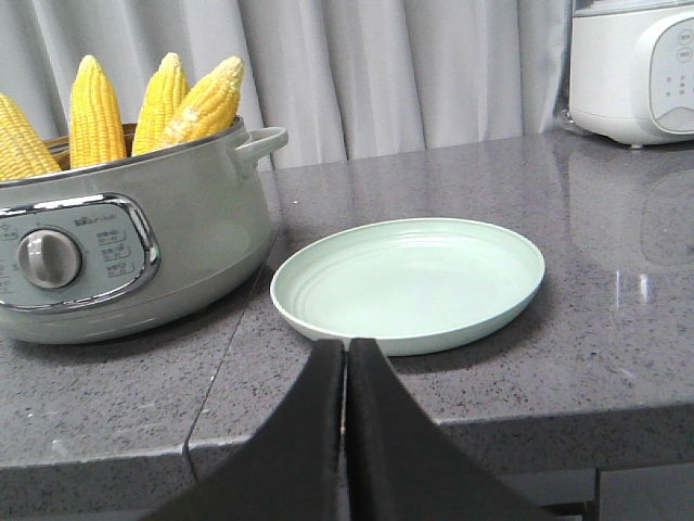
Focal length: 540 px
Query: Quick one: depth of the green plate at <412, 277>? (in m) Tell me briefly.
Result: Depth: 0.428 metres.
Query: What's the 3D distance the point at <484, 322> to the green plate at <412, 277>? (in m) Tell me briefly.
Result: About 0.119 metres.
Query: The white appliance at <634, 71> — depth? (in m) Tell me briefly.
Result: 0.639 metres.
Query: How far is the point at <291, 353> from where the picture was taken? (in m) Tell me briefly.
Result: Its depth is about 0.363 metres.
